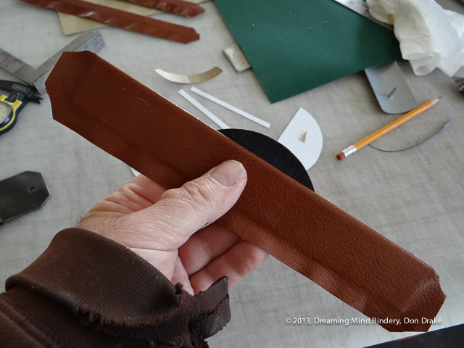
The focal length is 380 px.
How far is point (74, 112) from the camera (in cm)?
30.6
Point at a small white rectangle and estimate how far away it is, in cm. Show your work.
Pixel: (230, 107)
Edges: (190, 88), (270, 126)
Apparent size = √((270 - 190)² + (126 - 88)²) = 89 px
True size ≈ 9.4 cm
Depth = focal length · true size / apparent size = 380 · 9.4 / 89 = 40.1 cm
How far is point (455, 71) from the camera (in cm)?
43.0
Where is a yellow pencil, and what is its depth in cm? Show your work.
Pixel: (386, 129)
Edges: (336, 157), (441, 97)
Apparent size = √((441 - 336)² + (157 - 97)²) = 121 px
True size ≈ 12.5 cm
Depth = focal length · true size / apparent size = 380 · 12.5 / 121 = 39.3 cm
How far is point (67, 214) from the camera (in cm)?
34.7
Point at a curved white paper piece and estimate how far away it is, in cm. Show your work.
Pixel: (189, 77)
Edges: (156, 73), (222, 71)
Apparent size = √((222 - 156)² + (73 - 71)²) = 66 px
True size ≈ 7.3 cm
Depth = focal length · true size / apparent size = 380 · 7.3 / 66 = 42.0 cm
